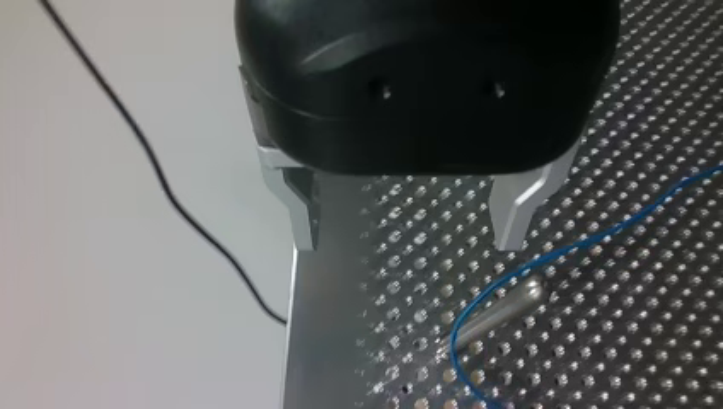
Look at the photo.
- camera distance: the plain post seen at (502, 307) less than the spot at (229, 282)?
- yes
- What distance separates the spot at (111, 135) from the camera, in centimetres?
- about 40.7 centimetres
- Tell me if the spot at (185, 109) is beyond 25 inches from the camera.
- no
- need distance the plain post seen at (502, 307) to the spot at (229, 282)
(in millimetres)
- about 203 millimetres
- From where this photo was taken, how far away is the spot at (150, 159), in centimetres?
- about 39.7 centimetres
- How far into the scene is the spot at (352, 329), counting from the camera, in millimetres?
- about 365 millimetres
